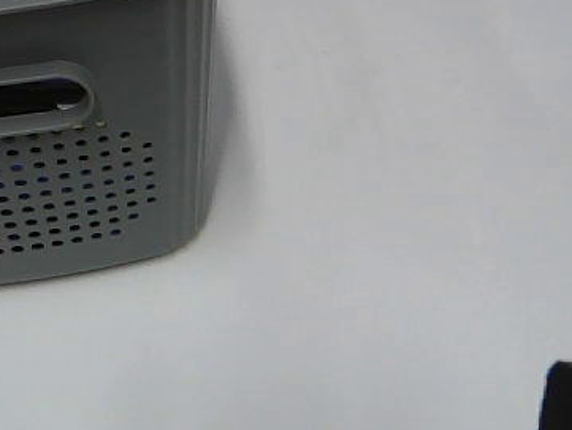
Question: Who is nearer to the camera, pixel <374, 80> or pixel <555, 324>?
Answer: pixel <555, 324>

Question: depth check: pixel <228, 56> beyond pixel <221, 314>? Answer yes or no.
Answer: Yes.

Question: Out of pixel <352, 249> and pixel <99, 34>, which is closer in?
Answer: pixel <99, 34>

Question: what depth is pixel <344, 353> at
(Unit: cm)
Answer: 40.7

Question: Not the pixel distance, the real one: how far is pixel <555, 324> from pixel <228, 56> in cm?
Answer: 28.1

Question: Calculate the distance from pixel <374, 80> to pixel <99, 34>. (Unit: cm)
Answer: 28.7

